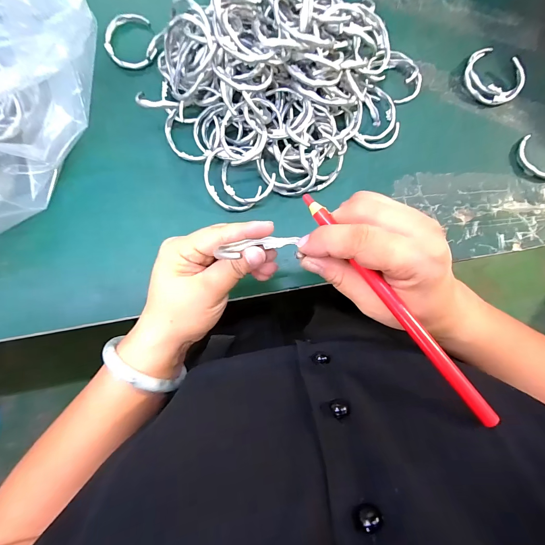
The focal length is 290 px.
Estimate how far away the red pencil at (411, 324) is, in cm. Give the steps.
Edge pixels: (303, 195), (496, 426)
Physical size across the view ~ 17.6 cm
Size in pixels = sqrt((496 - 303)**2 + (426 - 195)**2) = 301 px
Depth = focal length * physical size / size in pixels = 290 * 17.6 / 301 = 17.0 cm
